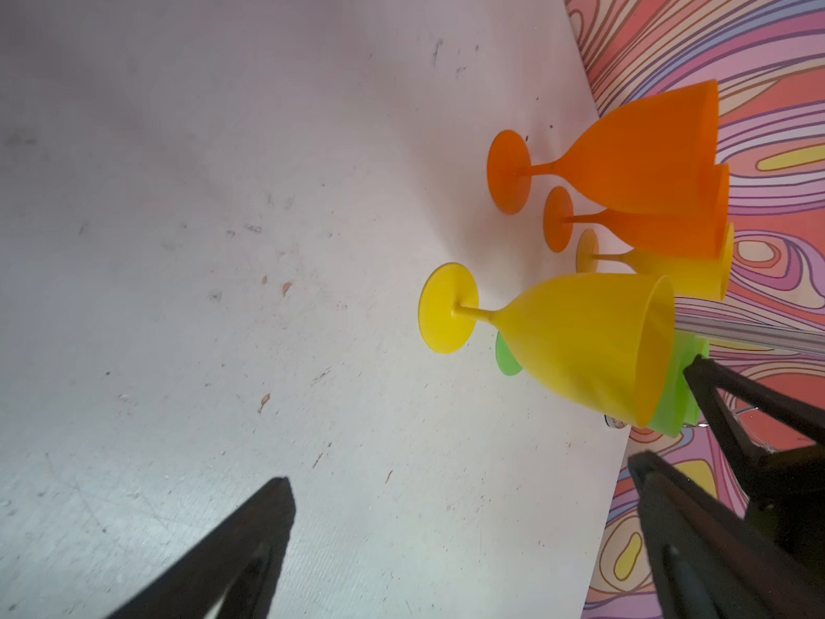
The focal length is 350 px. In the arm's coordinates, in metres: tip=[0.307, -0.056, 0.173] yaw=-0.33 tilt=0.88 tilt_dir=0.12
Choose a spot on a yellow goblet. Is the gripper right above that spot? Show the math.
Yellow goblet: pixel (587, 327)
Spot straight below the gripper: (252, 372)
Error right in the picture ≈ 0.119 m
Error up in the picture ≈ 0.025 m
Picture right, in the arm's axes = (cos(yaw), sin(yaw)) = (cos(-0.33), sin(-0.33)) = (0.946, -0.324)
Picture up, in the arm's axes = (-sin(yaw), cos(yaw)) = (0.324, 0.946)
Move = error right · picture right + error up · picture up = 0.119 · (0.946, -0.324) + 0.025 · (0.324, 0.946) = (0.121, -0.015) m
Target = tip + move = (0.307, -0.056) + (0.121, -0.015) = (0.428, -0.071) m
Length of the move = √(0.121² + (-0.015)²) = 0.122 m
Lined up (within 0.02 m)? 0.122 ≥ 0.02, so no
